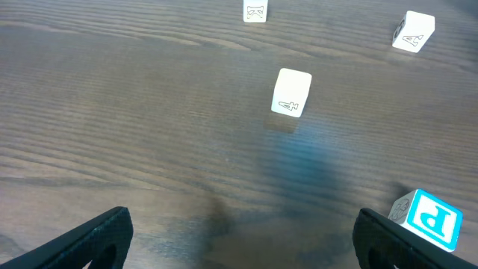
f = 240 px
How far to go forward till I'm level with the block located at (430, 217)? Answer in a sentence.
Answer: To be level with the block located at (430, 217), the gripper must still advance 1.8 in.
The gripper must shift which way to line up with the block located at (430, 217), left or right? Answer in a sentence.
Answer: From the hand's current position, the block located at (430, 217) is to the right.
